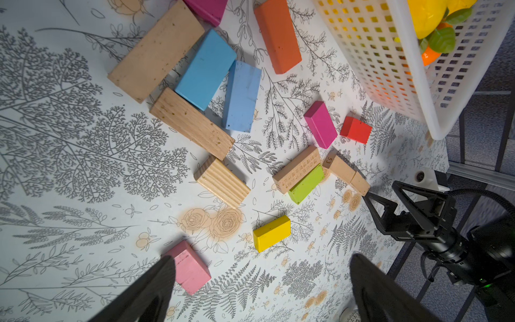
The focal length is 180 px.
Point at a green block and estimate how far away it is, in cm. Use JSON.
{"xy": [306, 185], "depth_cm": 26.3}
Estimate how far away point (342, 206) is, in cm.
36.2
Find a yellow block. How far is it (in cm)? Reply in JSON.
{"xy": [276, 230], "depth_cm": 26.0}
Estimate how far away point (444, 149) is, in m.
0.582
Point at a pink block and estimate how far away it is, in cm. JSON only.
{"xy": [317, 116], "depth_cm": 23.5}
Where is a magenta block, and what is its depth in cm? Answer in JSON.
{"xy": [212, 16], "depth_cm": 14.4}
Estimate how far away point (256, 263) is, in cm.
28.0
